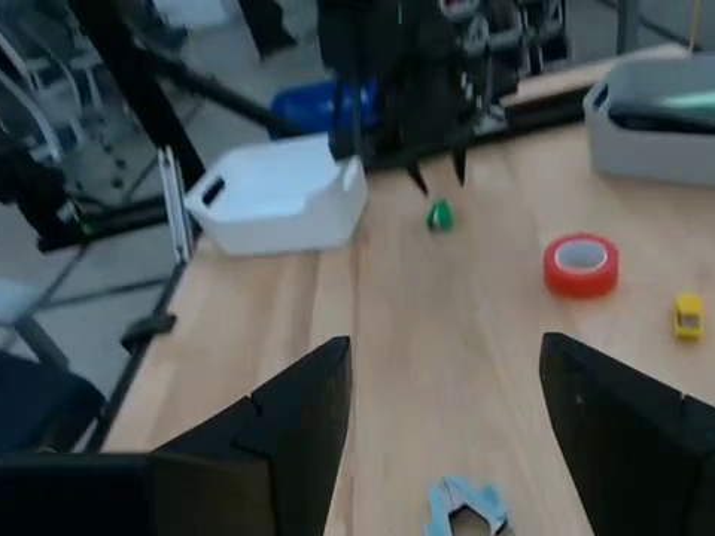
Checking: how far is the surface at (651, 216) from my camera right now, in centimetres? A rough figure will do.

45 centimetres

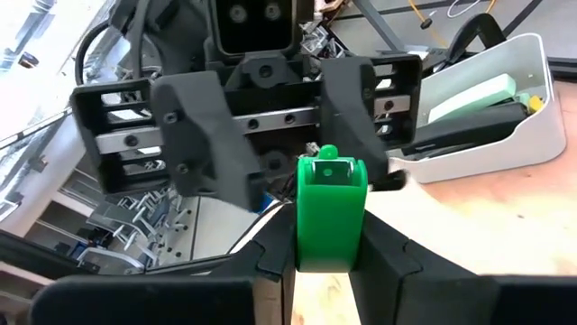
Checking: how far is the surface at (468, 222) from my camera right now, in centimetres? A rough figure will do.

35 centimetres

